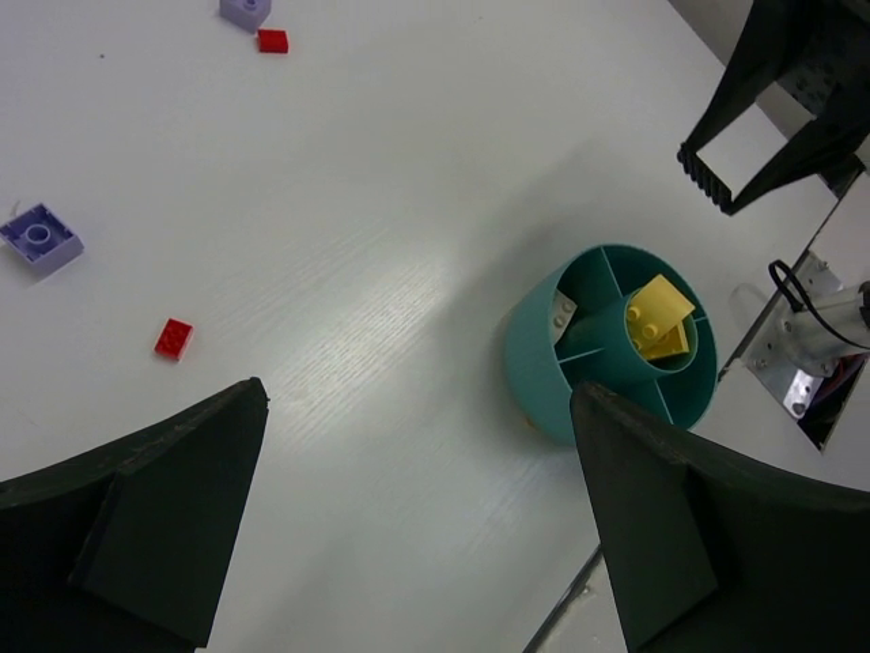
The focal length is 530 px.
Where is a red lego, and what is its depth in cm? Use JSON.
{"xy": [170, 346], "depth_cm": 35.4}
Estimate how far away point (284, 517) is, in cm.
35.5
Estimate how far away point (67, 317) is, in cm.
34.5
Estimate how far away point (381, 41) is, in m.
0.50
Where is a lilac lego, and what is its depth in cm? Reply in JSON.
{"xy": [41, 238], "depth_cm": 34.6}
